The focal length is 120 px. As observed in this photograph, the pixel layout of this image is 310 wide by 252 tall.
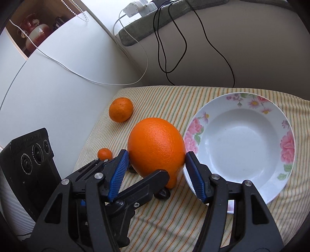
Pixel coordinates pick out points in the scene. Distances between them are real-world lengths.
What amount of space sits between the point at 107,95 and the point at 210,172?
47.0 cm

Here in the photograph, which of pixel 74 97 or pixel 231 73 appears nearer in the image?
pixel 231 73

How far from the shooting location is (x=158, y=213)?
0.501ft

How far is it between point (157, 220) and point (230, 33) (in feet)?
1.438

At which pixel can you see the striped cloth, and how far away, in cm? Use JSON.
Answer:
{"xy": [168, 101], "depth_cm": 27.9}

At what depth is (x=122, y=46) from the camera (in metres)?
0.422

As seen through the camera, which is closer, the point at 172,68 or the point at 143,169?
the point at 143,169

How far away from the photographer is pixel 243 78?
0.973 ft

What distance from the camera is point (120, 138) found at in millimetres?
300

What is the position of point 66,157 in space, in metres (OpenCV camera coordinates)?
(-0.341, 0.130, 0.347)

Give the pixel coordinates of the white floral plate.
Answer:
(286, 139)

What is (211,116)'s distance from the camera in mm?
179

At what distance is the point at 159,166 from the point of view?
103 millimetres

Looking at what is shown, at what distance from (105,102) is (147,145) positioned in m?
0.410

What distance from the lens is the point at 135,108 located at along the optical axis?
33.7cm

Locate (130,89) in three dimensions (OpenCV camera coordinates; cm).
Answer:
(-9.2, -12.3, 41.4)

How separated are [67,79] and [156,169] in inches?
16.86

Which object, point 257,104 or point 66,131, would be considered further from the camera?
point 66,131

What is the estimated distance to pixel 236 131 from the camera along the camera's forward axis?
6.30 inches
